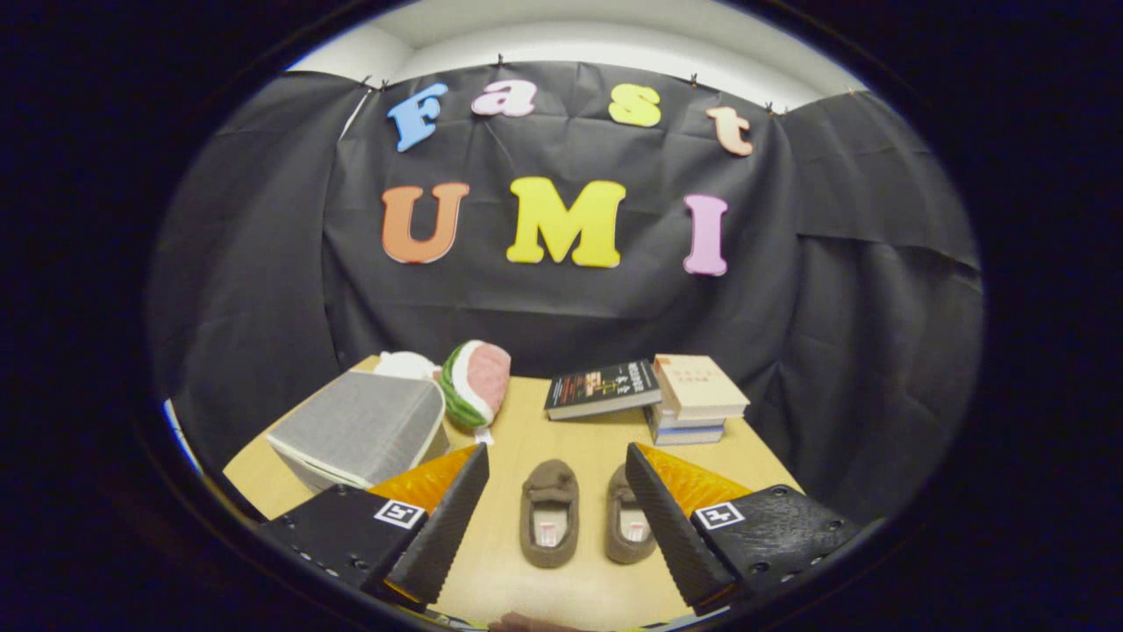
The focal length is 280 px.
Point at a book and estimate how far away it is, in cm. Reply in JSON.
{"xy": [618, 387], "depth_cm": 60.6}
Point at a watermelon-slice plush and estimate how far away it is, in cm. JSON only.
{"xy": [474, 380], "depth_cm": 54.3}
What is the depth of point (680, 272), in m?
0.840
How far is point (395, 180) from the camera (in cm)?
75.6
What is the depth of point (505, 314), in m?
0.884
